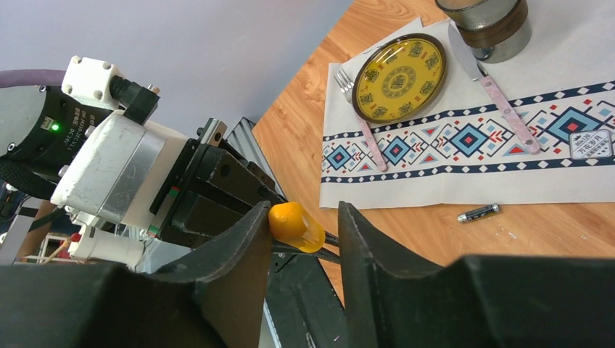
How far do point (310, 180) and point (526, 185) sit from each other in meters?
0.310

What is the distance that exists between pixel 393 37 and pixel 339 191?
0.897ft

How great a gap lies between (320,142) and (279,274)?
234 millimetres

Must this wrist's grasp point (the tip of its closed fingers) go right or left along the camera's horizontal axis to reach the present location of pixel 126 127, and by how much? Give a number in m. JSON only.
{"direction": "left", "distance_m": 0.067}

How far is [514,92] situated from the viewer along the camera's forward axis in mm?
357

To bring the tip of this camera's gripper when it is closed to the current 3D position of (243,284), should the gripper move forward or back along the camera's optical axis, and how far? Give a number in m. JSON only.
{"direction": "back", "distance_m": 0.061}

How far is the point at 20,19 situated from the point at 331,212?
0.584 metres

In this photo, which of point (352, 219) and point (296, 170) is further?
point (296, 170)

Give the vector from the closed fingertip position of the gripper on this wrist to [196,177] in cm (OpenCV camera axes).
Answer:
(-5.6, -1.5, 3.0)

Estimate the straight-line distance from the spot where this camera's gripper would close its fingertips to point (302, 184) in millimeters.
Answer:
399

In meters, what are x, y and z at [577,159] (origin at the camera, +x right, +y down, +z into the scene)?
(0.263, -0.013, 0.296)

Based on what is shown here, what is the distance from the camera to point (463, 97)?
0.397 metres

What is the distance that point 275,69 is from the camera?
715 millimetres

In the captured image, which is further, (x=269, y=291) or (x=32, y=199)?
(x=32, y=199)

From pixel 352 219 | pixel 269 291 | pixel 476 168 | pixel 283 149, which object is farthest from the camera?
pixel 283 149

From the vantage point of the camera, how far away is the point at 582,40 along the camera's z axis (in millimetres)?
328

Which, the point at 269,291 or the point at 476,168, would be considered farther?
the point at 269,291

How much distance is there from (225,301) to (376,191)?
385mm

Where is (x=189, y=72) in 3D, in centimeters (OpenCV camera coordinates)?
(-24.1, -21.1, 65.3)

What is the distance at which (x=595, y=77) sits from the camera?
1.015ft

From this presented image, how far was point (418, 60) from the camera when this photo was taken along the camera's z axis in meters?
0.459

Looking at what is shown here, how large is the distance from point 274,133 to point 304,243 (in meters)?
0.522

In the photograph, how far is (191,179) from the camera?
177 millimetres

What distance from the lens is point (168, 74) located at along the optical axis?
2.092ft

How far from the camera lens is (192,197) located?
0.173m

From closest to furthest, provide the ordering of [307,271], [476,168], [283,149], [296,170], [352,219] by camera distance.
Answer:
[352,219], [476,168], [307,271], [296,170], [283,149]

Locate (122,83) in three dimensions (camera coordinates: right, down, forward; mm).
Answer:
(-80, -39, 136)
